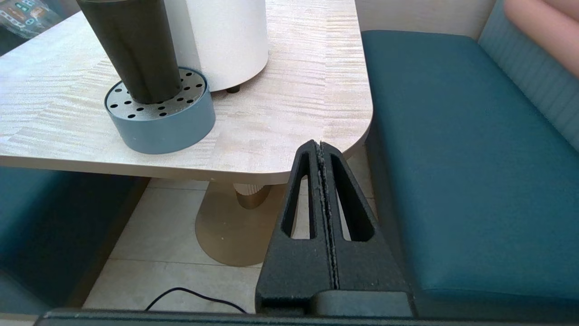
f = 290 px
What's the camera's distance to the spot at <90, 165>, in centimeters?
It's about 34.1 centimeters away.
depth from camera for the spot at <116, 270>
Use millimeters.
About 1007 millimeters from the camera.
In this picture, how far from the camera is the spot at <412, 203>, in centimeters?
The depth is 67.5 centimeters.
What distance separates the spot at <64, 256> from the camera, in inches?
Close to 31.8 inches.
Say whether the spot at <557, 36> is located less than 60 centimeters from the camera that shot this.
no
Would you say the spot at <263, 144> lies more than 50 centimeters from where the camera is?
no
